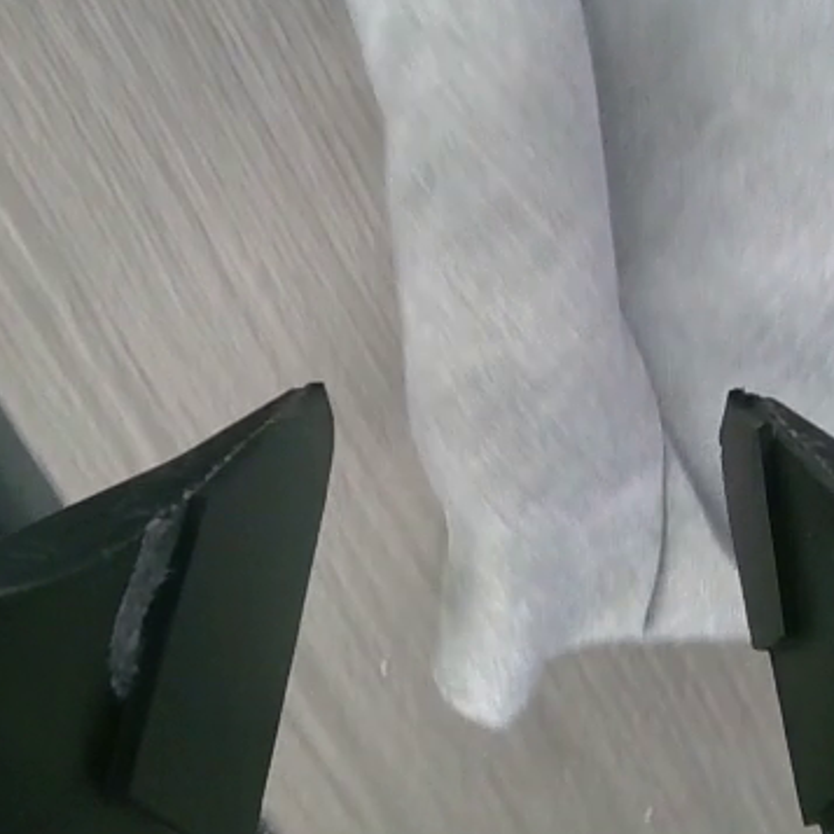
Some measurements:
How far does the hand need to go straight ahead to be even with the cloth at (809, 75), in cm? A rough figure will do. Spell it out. ten centimetres
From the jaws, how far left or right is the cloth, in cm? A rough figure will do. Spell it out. seven centimetres right
